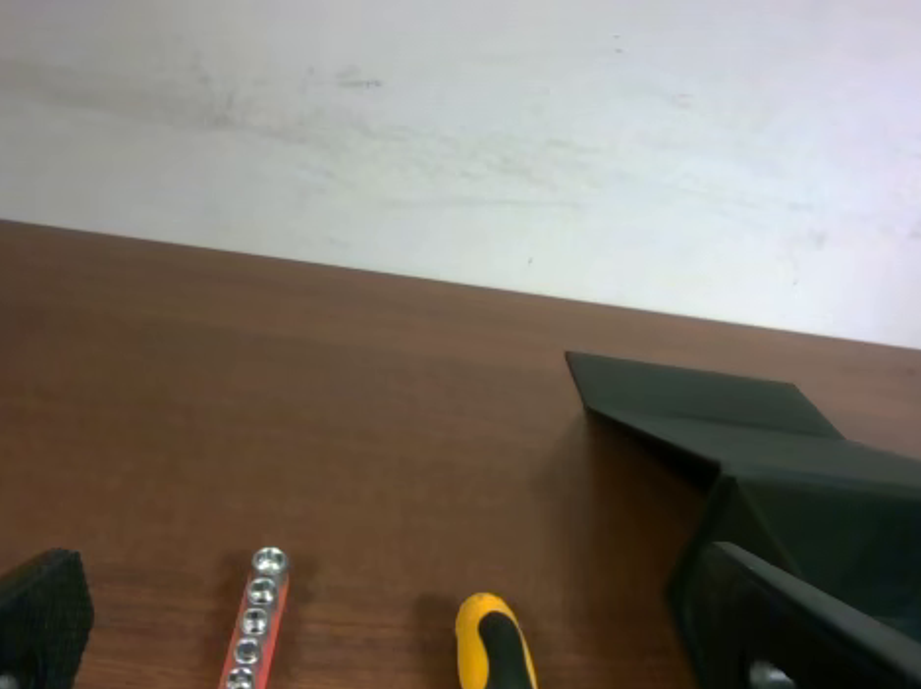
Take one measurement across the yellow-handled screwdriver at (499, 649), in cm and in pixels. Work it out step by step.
True span ≈ 2.7 cm
Opposite edges: (459, 652), (527, 648)
Span in pixels = √((527 − 459)² + (652 − 648)²) = 68 px
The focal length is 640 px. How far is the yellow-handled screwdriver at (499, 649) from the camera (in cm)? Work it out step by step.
Distance = focal length × true span / span in pixels = 640 × 2.7 / 68 = 25.4 cm
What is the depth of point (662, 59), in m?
0.536
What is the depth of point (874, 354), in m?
0.644
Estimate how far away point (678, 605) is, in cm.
31.6
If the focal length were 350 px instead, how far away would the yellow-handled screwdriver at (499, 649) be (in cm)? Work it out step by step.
Distance = focal length × true span / span in pixels = 350 × 2.7 / 68 = 13.9 cm
